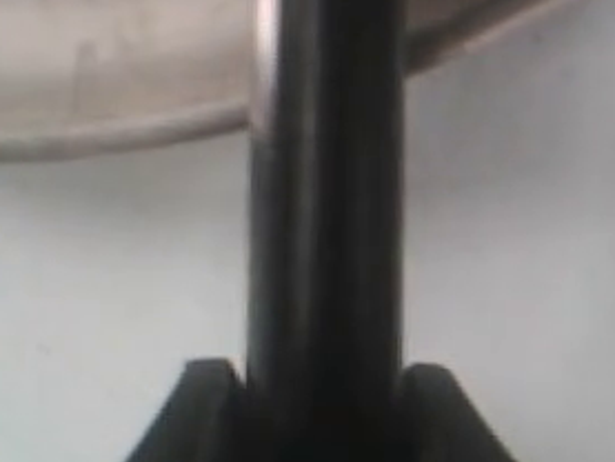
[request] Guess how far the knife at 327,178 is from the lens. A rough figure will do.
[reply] 104mm
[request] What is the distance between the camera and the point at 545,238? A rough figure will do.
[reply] 130mm
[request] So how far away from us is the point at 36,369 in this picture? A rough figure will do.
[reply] 140mm
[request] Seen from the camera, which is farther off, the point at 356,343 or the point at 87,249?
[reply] the point at 87,249
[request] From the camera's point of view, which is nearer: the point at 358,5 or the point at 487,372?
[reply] the point at 358,5
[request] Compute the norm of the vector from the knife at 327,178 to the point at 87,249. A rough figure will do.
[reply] 43mm
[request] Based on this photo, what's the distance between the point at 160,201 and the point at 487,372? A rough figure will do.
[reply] 45mm
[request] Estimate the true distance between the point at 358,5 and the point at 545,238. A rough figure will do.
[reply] 41mm
